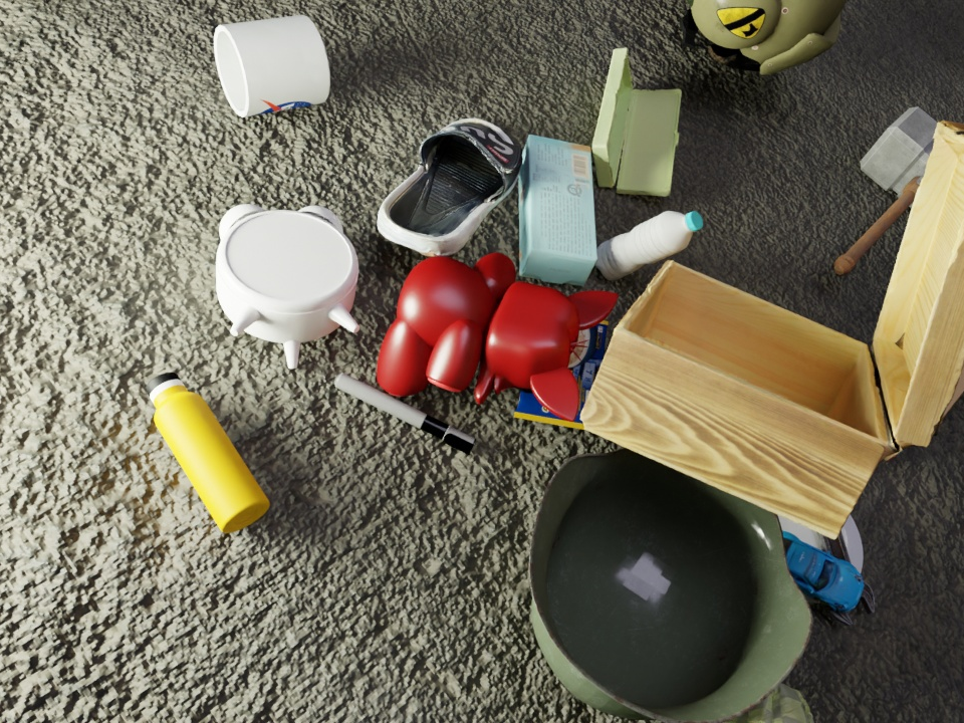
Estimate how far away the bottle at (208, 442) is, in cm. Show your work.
Edge pixels: (156, 375), (250, 524)
Actual size across the line of sight ≈ 14.6 cm
Size in the image = sqrt((250 - 156)^2 + (524 - 375)^2) = 176 px
Focal length ≈ 920 px
Distance = focal length * actual size / size in the image = 920 * 14.6 / 176 = 76.3 cm
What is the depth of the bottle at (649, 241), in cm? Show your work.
Edge pixels: (597, 268), (701, 216)
Actual size across the line of sight ≈ 12.4 cm
Size in the image = sqrt((701 - 597)^2 + (268 - 216)^2) = 116 px
Distance = focal length * actual size / size in the image = 920 * 12.4 / 116 = 98.3 cm
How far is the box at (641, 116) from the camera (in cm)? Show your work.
Edge pixels: (626, 47), (604, 188)
Actual size across the line of sight ≈ 17.2 cm
Size in the image = sqrt((626 - 604)^2 + (188 - 47)^2) = 143 px
Distance = focal length * actual size / size in the image = 920 * 17.2 / 143 = 110.7 cm
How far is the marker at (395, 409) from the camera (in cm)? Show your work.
Edge pixels: (335, 377), (473, 447)
Actual size across the line of sight ≈ 14.4 cm
Size in the image = sqrt((473 - 335)^2 + (447 - 377)^2) = 155 px
Distance = focal length * actual size / size in the image = 920 * 14.4 / 155 = 85.5 cm
